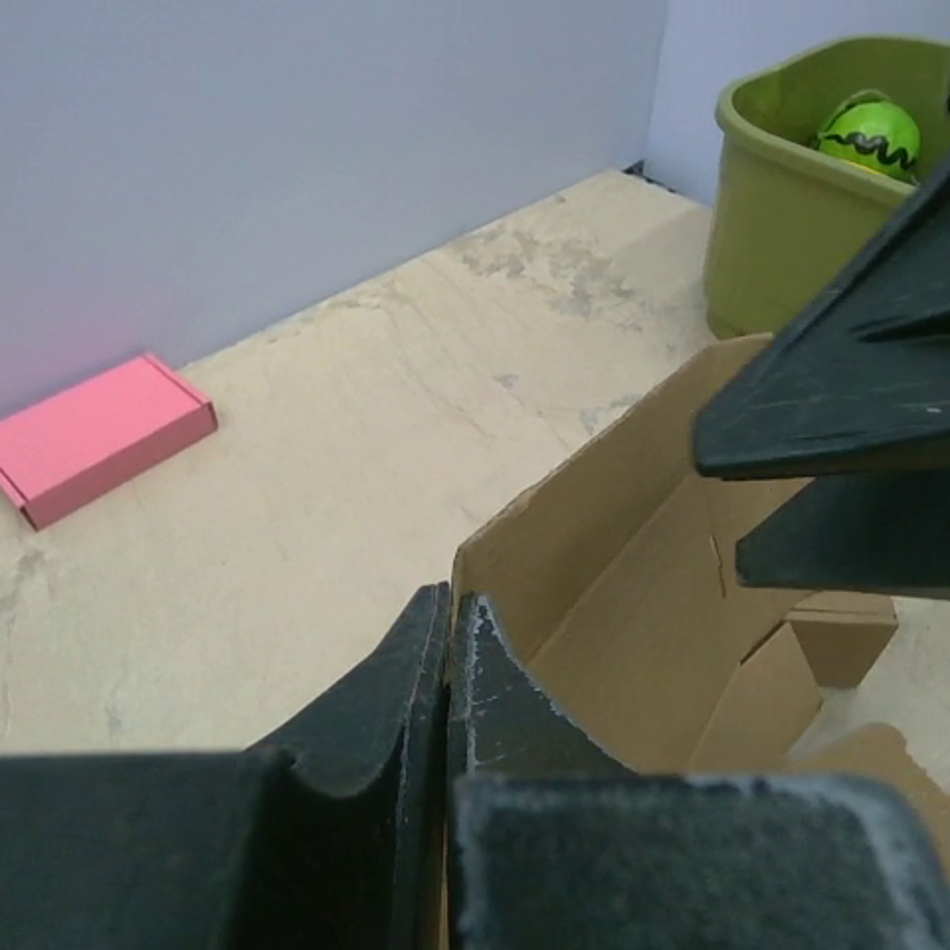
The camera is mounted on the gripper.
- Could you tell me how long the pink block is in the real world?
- about 0.128 metres
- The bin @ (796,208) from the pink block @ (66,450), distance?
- about 0.480 metres
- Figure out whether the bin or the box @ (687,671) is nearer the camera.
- the box
